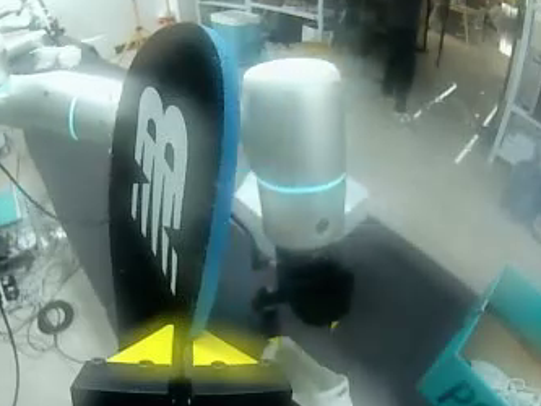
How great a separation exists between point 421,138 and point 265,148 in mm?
2840

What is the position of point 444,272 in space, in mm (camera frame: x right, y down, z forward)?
(455, 170, 789)

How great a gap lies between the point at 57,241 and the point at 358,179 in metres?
1.997

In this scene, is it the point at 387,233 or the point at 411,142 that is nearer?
the point at 387,233

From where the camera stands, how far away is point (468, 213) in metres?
2.113

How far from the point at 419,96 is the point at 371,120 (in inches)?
39.70

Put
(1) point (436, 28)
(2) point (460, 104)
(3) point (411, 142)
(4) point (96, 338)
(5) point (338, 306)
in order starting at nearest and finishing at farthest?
1. (5) point (338, 306)
2. (4) point (96, 338)
3. (3) point (411, 142)
4. (2) point (460, 104)
5. (1) point (436, 28)

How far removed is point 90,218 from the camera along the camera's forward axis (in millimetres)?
875

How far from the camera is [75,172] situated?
103.0cm

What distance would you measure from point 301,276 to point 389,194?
1.987 m

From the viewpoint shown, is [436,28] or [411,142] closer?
[411,142]

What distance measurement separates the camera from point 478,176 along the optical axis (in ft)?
7.965

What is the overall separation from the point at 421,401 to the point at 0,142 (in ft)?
11.873

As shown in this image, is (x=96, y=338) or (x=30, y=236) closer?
(x=96, y=338)

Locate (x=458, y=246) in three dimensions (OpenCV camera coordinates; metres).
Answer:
(1.198, 0.258, 1.903)

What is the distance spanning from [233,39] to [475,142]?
9.178ft

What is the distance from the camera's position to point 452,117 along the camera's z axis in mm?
3133

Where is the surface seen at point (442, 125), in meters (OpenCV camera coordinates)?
(1.717, -0.719, 2.991)

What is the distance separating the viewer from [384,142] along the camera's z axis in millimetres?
2711

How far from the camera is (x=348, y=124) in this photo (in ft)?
9.524

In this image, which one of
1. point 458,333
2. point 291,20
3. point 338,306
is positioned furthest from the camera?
point 291,20

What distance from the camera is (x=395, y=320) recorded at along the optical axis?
0.691 meters

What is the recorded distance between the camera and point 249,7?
3.886m
